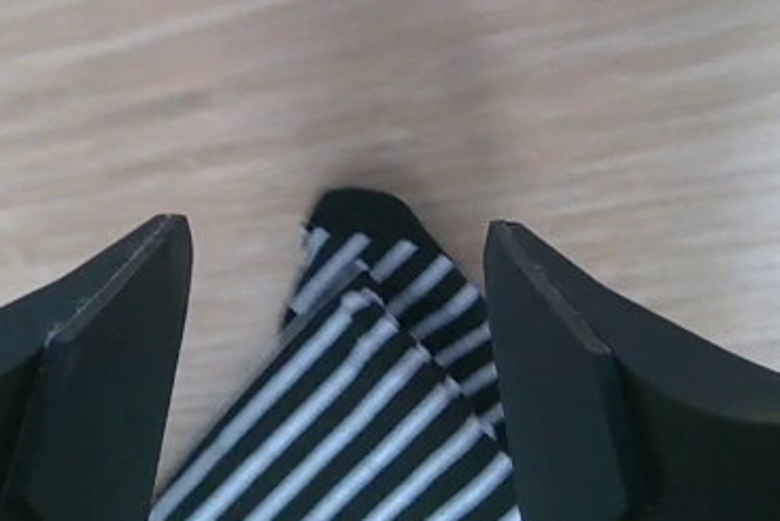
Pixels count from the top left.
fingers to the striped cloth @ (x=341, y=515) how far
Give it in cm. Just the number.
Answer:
10.8
